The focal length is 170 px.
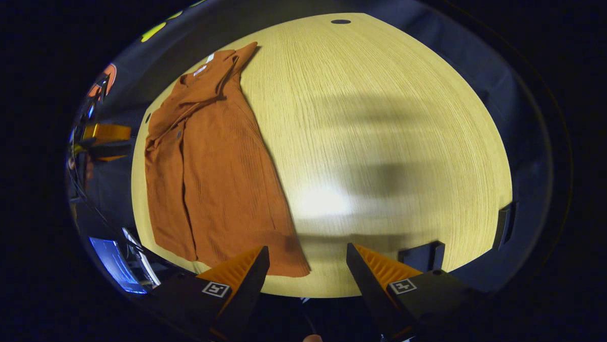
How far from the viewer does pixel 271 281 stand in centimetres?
18.3

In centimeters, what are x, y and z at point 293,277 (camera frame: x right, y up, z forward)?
(-1.4, -16.1, 17.5)

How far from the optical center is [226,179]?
220 millimetres

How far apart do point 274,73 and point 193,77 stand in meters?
0.357

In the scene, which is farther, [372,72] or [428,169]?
[372,72]

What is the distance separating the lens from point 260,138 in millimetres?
212

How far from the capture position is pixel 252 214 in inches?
7.81

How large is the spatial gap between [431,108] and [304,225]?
0.246 metres

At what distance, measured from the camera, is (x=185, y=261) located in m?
0.248

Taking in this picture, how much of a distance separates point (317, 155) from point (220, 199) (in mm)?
158

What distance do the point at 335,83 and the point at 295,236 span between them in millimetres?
239

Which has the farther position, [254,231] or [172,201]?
[172,201]

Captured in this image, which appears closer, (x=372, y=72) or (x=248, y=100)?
(x=372, y=72)

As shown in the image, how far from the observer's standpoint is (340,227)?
0.560 feet

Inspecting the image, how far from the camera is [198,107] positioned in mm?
274

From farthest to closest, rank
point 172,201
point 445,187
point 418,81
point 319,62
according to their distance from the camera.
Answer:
point 172,201 > point 319,62 > point 418,81 > point 445,187

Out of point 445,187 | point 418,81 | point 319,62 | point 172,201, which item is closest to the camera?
point 445,187

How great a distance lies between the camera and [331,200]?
17.9cm

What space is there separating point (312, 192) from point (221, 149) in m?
0.160

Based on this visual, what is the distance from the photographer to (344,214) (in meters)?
0.172

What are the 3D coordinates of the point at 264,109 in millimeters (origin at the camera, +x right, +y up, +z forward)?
(-59, 106, 229)

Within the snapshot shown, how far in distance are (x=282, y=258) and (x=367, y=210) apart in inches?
4.88

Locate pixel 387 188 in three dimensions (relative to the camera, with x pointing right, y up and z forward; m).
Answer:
(0.092, -0.021, 0.163)
